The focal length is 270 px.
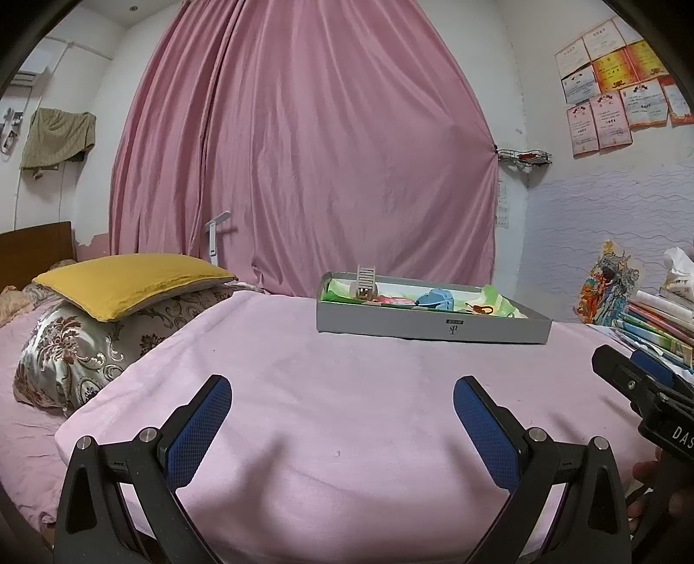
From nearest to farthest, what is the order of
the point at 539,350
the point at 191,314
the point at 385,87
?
the point at 539,350, the point at 191,314, the point at 385,87

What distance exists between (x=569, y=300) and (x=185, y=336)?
4.449 ft

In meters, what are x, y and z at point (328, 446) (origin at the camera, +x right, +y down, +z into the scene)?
(-0.009, 0.087, 0.145)

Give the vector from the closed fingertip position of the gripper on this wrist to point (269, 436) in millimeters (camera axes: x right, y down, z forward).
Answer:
(-46, 48, 15)

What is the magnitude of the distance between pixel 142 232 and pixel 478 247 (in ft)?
6.695

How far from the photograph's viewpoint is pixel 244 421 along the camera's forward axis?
0.155 meters

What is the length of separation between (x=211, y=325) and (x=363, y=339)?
18.2 cm

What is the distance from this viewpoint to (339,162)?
1.210 metres

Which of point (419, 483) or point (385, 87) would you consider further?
point (385, 87)

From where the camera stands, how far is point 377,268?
4.441 ft

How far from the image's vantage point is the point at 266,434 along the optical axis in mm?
147

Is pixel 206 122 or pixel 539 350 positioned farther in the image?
pixel 206 122

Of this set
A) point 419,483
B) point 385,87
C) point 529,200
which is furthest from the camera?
point 529,200

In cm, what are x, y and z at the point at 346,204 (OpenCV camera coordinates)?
(1.5, -49.1, 127.7)

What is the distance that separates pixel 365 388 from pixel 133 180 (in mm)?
1939

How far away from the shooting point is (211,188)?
1270 millimetres

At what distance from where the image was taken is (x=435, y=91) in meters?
1.017

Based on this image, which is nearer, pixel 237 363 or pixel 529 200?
pixel 237 363

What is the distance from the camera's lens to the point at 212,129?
3.707ft

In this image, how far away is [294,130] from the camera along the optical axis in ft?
3.841

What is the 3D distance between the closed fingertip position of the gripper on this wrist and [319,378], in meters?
0.095

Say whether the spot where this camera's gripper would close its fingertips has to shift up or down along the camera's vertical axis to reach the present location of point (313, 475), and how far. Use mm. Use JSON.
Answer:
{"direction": "down", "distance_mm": 58}

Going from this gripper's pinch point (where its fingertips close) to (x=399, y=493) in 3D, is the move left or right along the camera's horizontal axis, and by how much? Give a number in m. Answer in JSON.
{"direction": "right", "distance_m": 0.029}

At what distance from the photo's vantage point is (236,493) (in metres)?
0.100

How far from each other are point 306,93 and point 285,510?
62.82 inches

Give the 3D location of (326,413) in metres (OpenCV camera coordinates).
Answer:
(-0.012, 0.077, 0.176)

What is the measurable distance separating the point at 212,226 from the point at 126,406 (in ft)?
4.468
